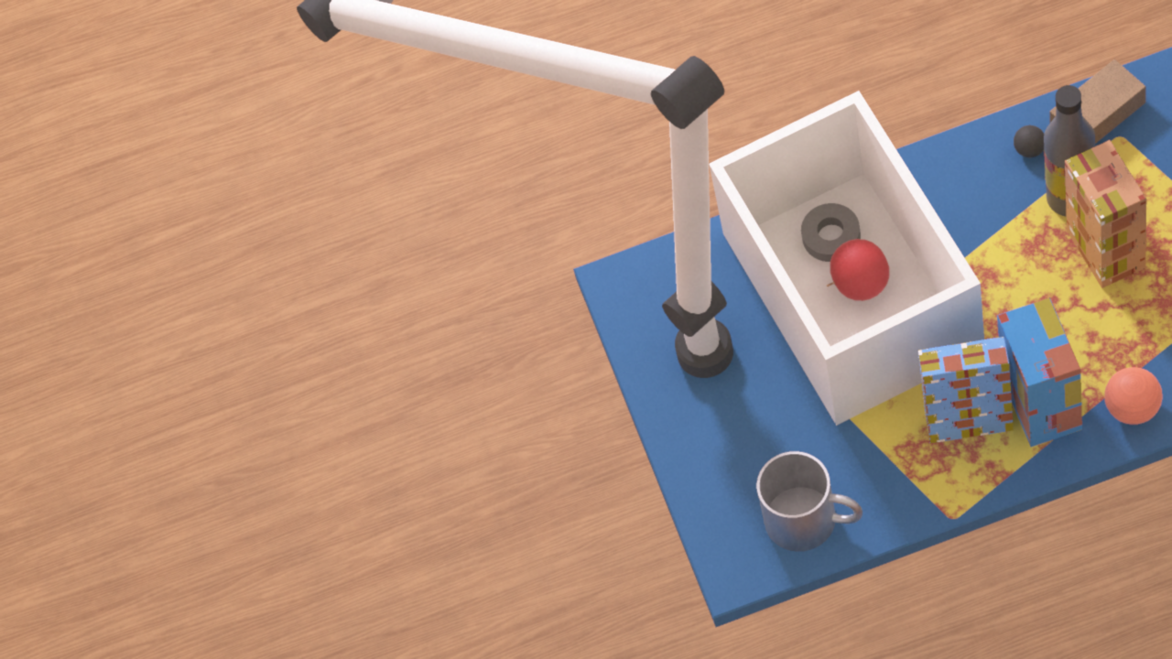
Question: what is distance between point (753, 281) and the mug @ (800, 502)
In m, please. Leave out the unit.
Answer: 0.30

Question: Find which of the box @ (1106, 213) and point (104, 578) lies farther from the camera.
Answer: point (104, 578)

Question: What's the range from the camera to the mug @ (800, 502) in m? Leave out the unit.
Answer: 4.14

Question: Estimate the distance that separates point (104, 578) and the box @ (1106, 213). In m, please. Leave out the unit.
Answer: 1.77

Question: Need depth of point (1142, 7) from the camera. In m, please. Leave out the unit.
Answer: 5.39

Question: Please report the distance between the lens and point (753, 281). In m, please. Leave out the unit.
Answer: 4.28

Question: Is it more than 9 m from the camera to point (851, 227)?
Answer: No

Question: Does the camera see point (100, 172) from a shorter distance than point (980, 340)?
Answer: No

